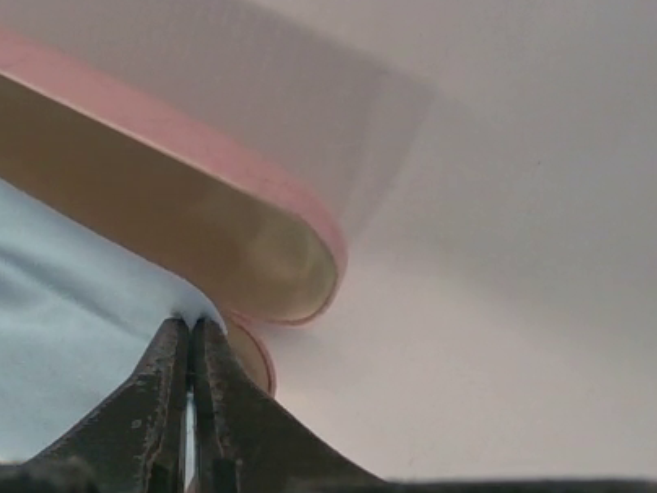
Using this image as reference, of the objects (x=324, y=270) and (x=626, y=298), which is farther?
(x=626, y=298)

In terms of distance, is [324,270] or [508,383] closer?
[324,270]

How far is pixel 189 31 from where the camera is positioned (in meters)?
0.199

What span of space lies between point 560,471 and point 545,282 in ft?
0.175

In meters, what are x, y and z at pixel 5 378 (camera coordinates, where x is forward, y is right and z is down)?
(0.156, -0.077, 0.032)

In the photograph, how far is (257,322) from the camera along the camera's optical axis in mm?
207

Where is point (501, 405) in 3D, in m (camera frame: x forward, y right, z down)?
(0.207, 0.047, 0.045)

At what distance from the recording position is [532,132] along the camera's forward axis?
7.83 inches

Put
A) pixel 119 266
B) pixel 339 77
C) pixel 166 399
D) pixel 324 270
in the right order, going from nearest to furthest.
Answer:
pixel 166 399, pixel 119 266, pixel 324 270, pixel 339 77

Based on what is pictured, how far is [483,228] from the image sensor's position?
202 millimetres

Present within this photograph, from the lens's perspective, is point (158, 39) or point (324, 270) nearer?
point (324, 270)

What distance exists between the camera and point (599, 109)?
0.198m

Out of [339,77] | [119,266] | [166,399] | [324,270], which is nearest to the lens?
[166,399]

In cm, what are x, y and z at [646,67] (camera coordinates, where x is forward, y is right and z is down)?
(19.6, 8.0, -4.6)

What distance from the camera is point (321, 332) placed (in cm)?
20.7

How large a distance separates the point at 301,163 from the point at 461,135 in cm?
4.4

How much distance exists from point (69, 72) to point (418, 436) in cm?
13.9

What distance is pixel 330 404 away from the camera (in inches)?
8.24

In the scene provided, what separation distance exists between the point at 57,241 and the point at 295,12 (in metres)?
0.097

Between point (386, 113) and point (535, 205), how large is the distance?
0.155 ft

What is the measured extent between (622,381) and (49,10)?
194 mm

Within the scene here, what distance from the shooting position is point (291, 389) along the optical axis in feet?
0.686

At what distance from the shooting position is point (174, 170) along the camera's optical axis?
0.170 meters
